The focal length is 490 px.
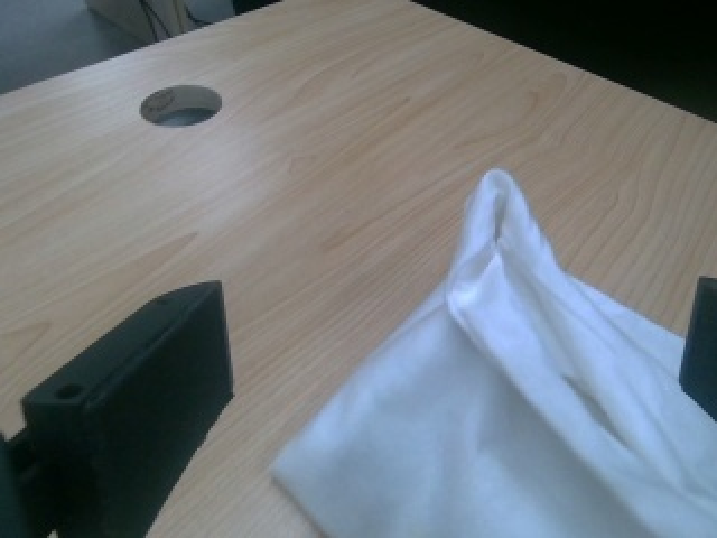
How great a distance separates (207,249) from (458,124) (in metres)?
0.178

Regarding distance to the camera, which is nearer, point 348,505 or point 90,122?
point 348,505

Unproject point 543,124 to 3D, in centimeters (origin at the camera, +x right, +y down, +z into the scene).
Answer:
(12.5, -9.8, 31.9)

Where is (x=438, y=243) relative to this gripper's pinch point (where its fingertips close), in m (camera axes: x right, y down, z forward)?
(0.020, -0.021, 0.133)

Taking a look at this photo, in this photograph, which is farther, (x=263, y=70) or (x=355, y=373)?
(x=263, y=70)

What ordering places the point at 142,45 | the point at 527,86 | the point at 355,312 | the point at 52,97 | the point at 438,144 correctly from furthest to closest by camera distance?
the point at 142,45
the point at 527,86
the point at 52,97
the point at 438,144
the point at 355,312

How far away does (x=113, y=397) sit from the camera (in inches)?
2.50

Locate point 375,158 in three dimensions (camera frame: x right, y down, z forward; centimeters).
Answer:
(1.1, -6.6, 29.1)

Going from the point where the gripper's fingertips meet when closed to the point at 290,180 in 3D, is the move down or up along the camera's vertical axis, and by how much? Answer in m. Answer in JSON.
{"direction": "up", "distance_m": 0.057}

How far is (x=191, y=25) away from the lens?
1465 mm

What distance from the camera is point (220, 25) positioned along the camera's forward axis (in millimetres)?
399

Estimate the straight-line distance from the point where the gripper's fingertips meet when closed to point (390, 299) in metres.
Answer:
0.110

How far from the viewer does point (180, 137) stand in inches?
11.81

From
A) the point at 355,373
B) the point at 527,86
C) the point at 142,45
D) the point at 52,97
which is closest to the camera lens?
the point at 355,373

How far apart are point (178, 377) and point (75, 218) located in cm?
21.4

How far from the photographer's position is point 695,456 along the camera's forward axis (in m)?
0.168

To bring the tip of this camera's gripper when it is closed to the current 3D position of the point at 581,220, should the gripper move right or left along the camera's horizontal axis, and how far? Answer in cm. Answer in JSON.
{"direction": "right", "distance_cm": 10.3}

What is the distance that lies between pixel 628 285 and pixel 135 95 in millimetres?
319

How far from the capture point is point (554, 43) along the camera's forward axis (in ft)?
1.316

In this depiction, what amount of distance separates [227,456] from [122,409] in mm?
122

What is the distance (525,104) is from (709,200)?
134 millimetres

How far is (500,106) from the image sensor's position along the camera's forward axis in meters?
0.331

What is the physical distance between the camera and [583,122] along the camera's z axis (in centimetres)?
32.1

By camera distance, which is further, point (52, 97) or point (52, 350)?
point (52, 97)

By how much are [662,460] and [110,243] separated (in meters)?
0.253

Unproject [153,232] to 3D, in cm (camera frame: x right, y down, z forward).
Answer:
(-10.0, -1.8, 24.8)

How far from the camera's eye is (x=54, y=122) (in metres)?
0.308
